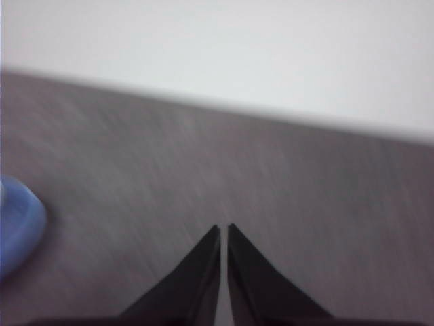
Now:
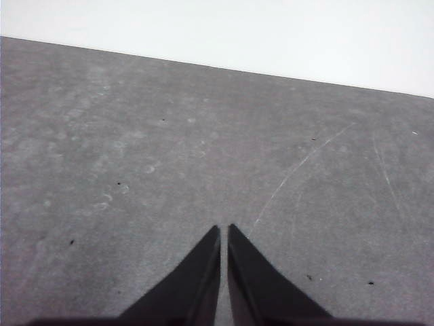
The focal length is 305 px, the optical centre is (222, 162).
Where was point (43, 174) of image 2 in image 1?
[140, 211]
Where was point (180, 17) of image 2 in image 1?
[263, 69]
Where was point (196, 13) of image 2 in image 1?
[279, 66]
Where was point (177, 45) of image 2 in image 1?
[258, 94]
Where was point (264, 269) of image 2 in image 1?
on the gripper
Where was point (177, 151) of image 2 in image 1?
[252, 199]
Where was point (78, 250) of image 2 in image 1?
hidden
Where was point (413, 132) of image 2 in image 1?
out of view
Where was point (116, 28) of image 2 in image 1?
[206, 78]
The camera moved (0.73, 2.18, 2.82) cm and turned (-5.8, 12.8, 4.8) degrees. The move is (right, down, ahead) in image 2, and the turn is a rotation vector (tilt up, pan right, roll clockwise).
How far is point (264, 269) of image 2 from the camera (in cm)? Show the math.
Match in image 1: it moves with the camera, so can't triangulate
Depth by eye ≈ 8.6 cm
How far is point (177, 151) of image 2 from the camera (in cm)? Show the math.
Match in image 1: (252, 199)
Lens distortion: small
With the camera's turn undone = (252, 199) rotated by (5.8, -12.8, -4.8) degrees = (185, 168)
Parallax in y = 168 - 151 = 17 px
Pixels from centre = 168 - 162 = 6 px
Depth = (focal length × move down - pixels from centre × move ahead) / parallax = (305 × 2.18 - 6 × 2.82) / 17 = (664.9 - 16.92) / 17 = 647.98 / 17 = 38.1 cm
